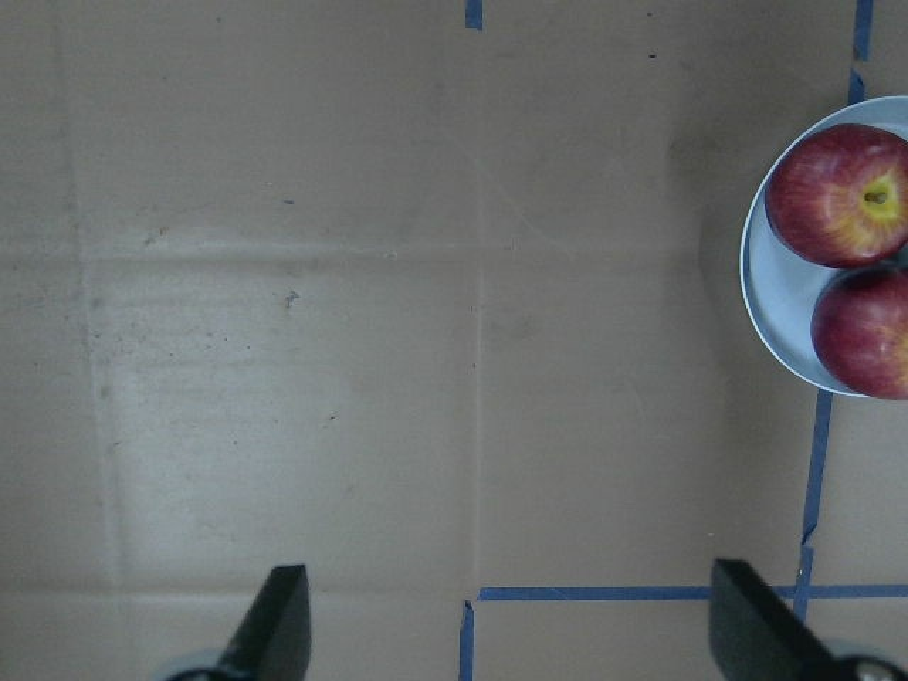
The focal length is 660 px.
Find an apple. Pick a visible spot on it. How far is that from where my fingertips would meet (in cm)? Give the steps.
Where the fingertips would meet: at (506, 579), depth ≈ 16.0 cm
Apple: at (837, 192), depth ≈ 34.3 cm
Ahead = object depth - fingertip depth = 34.3 - 16.0 = 18.3 cm
Right of the fingertips ≈ 18.7 cm
Down from the fingertips ≈ -13.7 cm
Total distance = sqrt(ahead^2 + right^2 + down^2) = sqrt(18.3^2 + 18.7^2 + (-13.7)^2) = 29.5 cm
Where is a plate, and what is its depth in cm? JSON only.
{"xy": [783, 284], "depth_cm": 41.2}
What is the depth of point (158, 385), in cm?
42.8
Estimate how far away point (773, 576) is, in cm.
46.0
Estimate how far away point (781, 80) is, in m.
0.40
